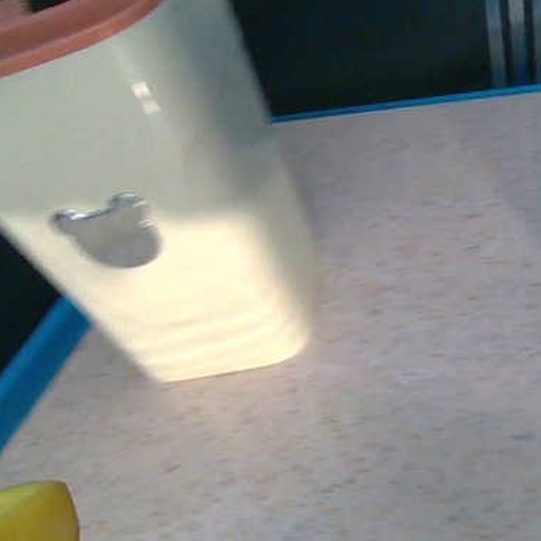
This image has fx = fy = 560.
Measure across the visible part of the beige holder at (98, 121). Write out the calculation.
True size ≈ 20.6 cm
Edges: (39, 12), (176, 379)
Apparent size = √((176 - 39)² + (379 - 12)²) = 392 px
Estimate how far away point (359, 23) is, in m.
0.501
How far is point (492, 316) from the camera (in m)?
0.316
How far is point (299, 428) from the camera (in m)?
0.304
